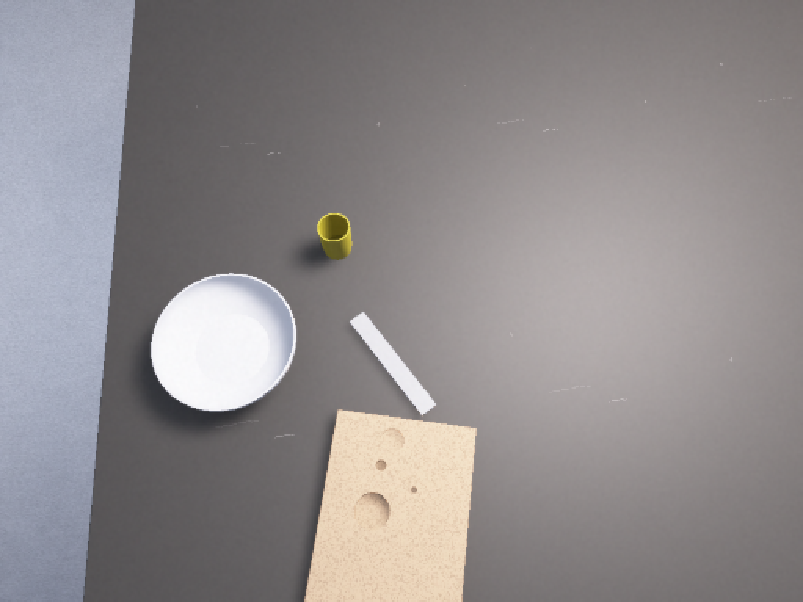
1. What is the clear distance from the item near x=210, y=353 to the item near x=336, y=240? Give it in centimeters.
7.9 centimeters
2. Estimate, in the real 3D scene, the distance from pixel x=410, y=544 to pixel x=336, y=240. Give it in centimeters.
33.5 centimeters
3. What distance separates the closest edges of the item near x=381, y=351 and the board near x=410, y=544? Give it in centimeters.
0.8 centimeters
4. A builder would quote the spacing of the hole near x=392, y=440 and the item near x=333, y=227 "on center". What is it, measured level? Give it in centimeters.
24.8 centimeters
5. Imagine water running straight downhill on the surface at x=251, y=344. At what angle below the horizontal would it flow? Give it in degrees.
0 degrees
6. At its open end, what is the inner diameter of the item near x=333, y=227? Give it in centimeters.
3.5 centimeters
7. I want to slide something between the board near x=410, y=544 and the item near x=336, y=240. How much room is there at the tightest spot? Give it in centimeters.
18.7 centimeters
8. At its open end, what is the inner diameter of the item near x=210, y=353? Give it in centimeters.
15.3 centimeters
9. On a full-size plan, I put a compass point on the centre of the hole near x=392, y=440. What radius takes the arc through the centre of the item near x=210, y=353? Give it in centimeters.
21.2 centimeters
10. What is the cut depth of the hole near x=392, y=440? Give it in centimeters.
0.4 centimeters
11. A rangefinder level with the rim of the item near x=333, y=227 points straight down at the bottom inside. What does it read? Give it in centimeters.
4.9 centimeters
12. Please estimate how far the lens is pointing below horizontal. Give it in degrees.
68 degrees
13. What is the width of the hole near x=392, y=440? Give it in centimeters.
2.5 centimeters
